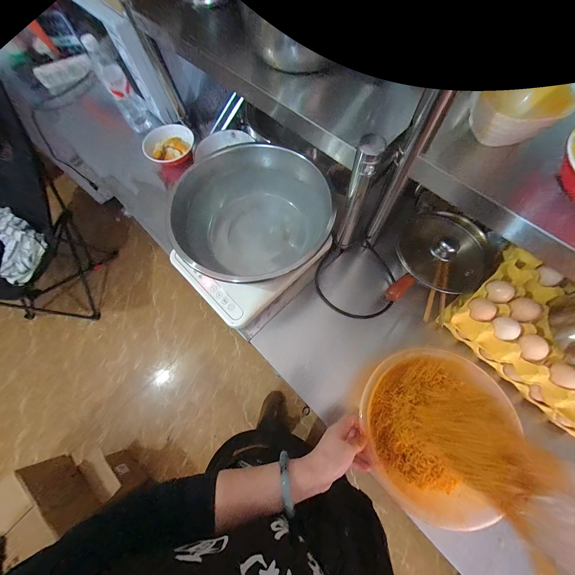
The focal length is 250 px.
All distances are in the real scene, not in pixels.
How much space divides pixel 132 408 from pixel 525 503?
1364 millimetres

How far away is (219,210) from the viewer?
540 mm

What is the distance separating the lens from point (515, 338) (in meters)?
0.420

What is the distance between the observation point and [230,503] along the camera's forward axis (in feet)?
0.937

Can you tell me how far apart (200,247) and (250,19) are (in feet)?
1.263

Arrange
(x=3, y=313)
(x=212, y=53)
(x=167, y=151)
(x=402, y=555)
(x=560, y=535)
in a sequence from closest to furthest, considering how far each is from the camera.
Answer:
(x=560, y=535), (x=212, y=53), (x=167, y=151), (x=402, y=555), (x=3, y=313)

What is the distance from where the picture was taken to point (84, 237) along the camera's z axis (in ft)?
4.255

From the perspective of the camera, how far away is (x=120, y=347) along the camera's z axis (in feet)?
4.199

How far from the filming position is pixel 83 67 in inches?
36.29

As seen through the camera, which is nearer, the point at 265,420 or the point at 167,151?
the point at 167,151

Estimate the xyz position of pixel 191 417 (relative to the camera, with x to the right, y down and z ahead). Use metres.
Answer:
(-0.434, 0.589, 1.119)

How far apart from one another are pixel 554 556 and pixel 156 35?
3.401 ft

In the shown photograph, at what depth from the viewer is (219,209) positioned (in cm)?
54.1

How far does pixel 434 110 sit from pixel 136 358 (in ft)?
4.493

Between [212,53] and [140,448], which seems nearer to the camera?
[212,53]

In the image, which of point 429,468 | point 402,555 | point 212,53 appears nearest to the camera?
point 429,468

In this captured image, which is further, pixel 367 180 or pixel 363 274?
pixel 363 274

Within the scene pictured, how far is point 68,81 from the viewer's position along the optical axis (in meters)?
0.896

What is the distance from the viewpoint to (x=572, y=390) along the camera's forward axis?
393 mm

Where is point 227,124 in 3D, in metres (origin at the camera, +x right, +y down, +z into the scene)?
(-0.174, -0.472, 0.715)

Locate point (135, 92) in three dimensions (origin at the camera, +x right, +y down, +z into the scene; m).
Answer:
(-0.448, -0.575, 0.727)

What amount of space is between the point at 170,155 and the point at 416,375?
2.740ft

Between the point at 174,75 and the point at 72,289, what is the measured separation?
1147 millimetres
